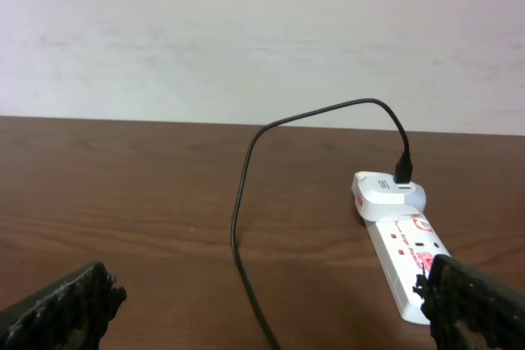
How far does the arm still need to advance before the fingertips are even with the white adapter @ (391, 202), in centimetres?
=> Counting only the direction the gripper points, the white adapter @ (391, 202) is ahead of the jaw tips by 21.5 cm.
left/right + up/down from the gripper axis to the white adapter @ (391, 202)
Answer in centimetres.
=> Aligning the claw with the white adapter @ (391, 202) in the gripper frame takes 13.4 cm right and 9.3 cm down.
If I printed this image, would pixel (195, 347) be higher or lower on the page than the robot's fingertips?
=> Pixel (195, 347) is lower in the image.
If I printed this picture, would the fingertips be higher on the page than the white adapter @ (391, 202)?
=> No.
